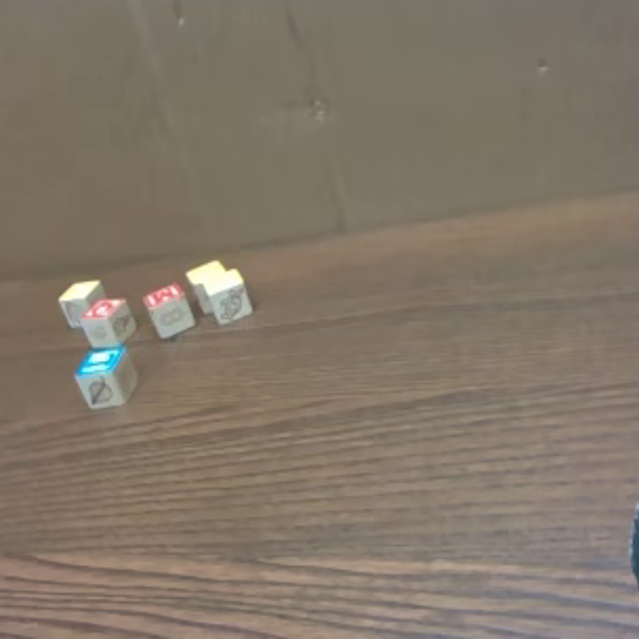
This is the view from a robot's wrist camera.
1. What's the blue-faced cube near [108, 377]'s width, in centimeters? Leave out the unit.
4.0
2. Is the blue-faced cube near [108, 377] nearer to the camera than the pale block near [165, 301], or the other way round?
blue-faced cube
